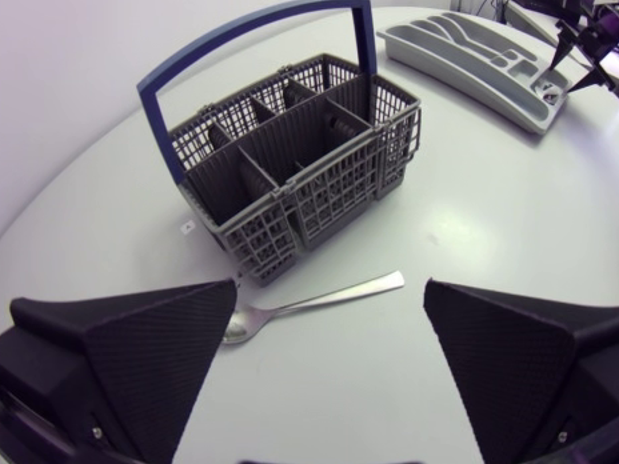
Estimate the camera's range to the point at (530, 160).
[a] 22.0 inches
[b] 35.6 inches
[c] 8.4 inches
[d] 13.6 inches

d

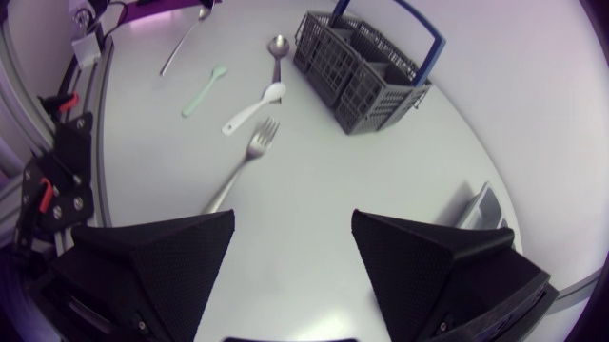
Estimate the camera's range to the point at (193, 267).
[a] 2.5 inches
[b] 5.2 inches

a

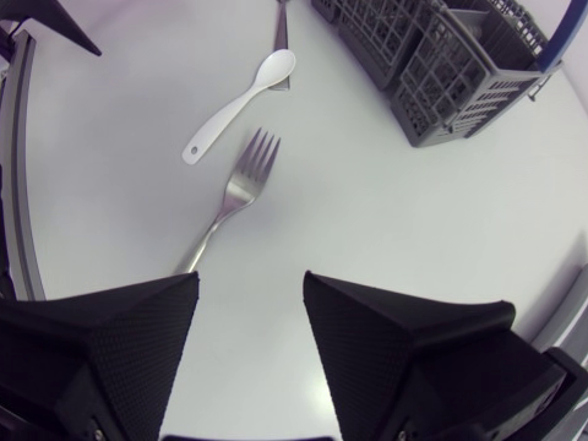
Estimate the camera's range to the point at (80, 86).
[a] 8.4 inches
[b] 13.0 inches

a

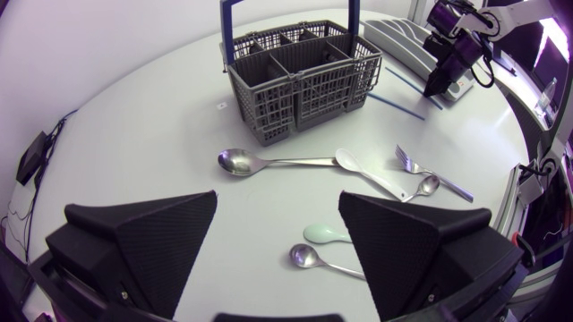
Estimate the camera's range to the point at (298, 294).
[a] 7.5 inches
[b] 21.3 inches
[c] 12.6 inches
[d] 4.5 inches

a

